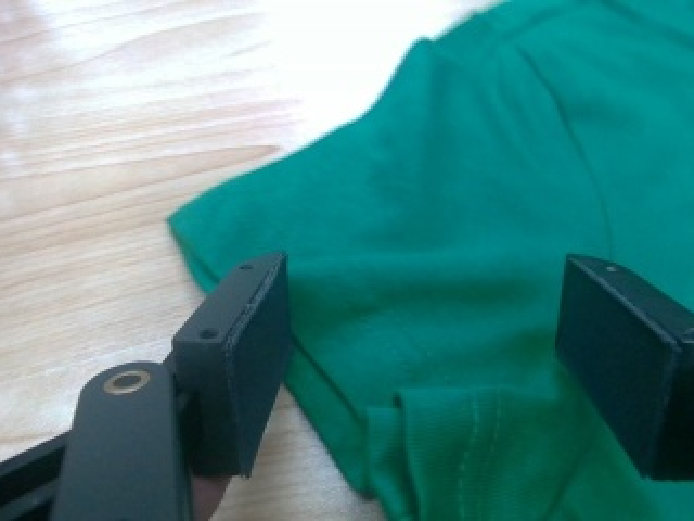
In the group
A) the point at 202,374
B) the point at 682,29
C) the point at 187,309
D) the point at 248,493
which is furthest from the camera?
the point at 682,29

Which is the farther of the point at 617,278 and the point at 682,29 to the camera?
the point at 682,29

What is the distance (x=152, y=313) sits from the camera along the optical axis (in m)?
0.12

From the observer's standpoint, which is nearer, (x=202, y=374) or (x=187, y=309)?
(x=202, y=374)

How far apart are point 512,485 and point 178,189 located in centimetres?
11.3

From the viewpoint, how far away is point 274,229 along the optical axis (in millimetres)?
115

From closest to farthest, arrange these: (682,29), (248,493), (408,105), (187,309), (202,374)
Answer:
1. (202,374)
2. (248,493)
3. (187,309)
4. (408,105)
5. (682,29)

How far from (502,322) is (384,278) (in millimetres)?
27

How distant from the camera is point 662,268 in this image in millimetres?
107

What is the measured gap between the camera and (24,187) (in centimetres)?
14.0

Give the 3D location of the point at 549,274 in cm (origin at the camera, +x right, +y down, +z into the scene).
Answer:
(4.6, 0.3, 10.3)

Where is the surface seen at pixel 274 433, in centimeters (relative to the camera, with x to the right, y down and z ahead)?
(-1.6, 3.8, 10.4)

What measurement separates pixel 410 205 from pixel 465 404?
51 mm

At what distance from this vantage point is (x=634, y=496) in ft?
0.27

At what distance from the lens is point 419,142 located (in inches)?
5.21

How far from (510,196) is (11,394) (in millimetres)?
127

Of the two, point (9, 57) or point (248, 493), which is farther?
point (9, 57)

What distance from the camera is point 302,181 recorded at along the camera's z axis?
0.413 ft

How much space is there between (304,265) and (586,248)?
0.07 metres

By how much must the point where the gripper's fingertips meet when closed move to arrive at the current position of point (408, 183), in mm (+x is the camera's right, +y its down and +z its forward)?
(-2, -28, 9)

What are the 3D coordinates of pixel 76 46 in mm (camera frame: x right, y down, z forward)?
(-93, -74, 170)

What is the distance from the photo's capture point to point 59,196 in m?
0.14

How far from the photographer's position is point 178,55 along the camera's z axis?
167mm

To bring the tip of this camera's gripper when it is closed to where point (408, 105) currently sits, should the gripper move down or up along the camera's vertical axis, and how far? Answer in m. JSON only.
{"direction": "up", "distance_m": 0.055}

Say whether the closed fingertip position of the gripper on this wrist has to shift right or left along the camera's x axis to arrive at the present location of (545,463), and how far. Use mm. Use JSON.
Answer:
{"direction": "right", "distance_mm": 18}

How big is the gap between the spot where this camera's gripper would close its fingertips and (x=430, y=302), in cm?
1.2

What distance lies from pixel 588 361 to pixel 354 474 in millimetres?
48
